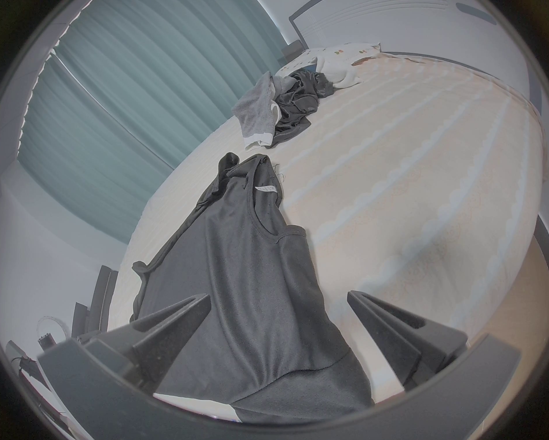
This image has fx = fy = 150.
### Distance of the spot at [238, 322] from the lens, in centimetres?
15.8

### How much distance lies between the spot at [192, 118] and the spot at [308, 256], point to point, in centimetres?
165.2

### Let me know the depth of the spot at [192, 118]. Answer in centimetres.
116.4

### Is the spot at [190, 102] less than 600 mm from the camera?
No.

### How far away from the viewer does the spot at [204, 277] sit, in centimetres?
23.0

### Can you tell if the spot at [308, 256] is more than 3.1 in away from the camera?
Yes.

